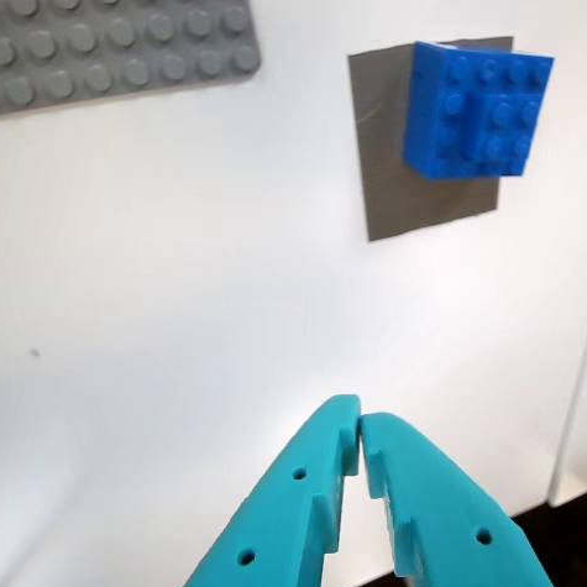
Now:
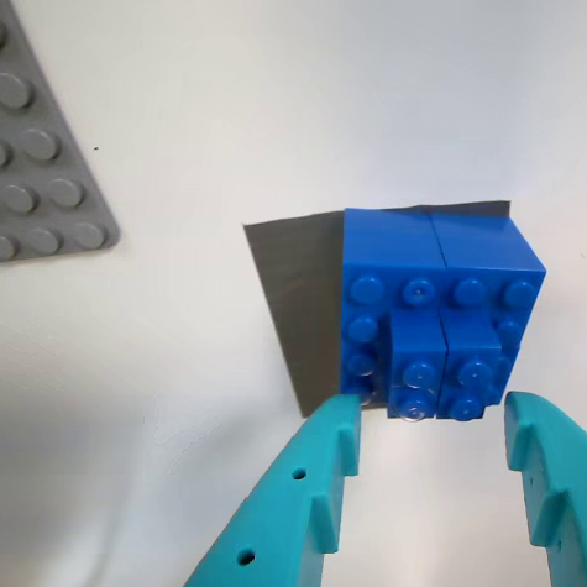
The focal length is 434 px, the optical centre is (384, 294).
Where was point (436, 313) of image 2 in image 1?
[504, 82]
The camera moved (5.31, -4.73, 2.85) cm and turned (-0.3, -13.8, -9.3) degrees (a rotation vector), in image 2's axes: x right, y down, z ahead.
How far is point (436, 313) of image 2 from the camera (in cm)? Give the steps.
Same point in image 1: (504, 82)
Lens distortion: small
With the camera's turn undone = (504, 82) rotated by (0.3, 13.8, 9.3) degrees = (666, 88)
Parallax in x = 666 - 436 = 230 px
Pixels from centre = 666 - 384 = 282 px
Depth = (focal length * move right - pixels from centre * move ahead) / parallax = (434 * 5.31 - 282 * 2.85) / 230 = (2304.54 - 803.7) / 230 = 1500.84 / 230 = 6.5 cm
